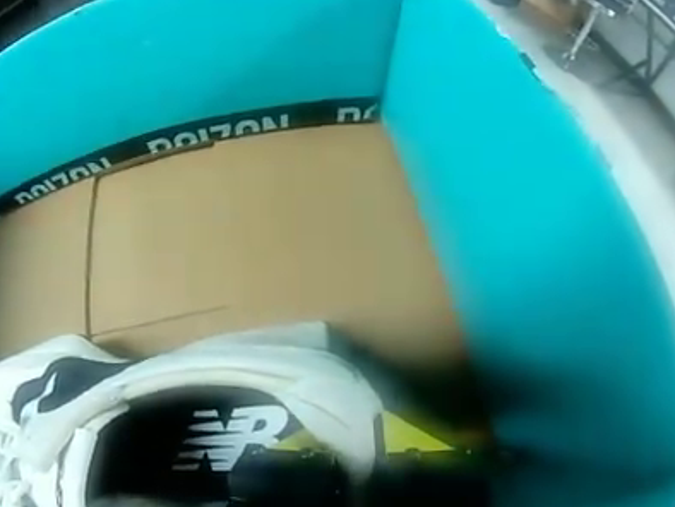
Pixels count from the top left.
1. Give the depth of the point at (393, 50) relative to the camera. Answer in inches. Digits only.
9.0
2. Checking: how far is the point at (507, 77) from my camera right now (inches)? Digits only.
5.0
3. For the point at (516, 214) and the point at (322, 69), whose distance to the camera is larger?
point at (322, 69)
